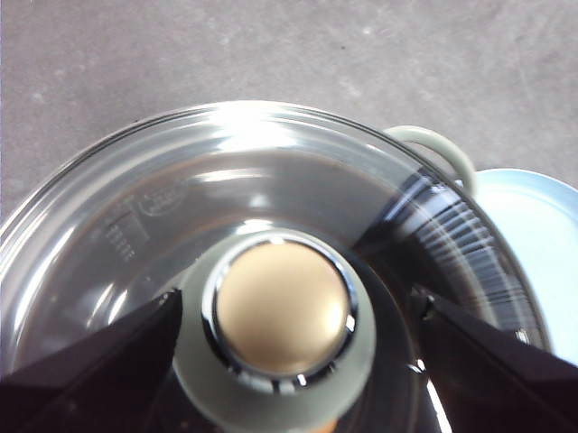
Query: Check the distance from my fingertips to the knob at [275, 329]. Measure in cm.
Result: 1.8 cm.
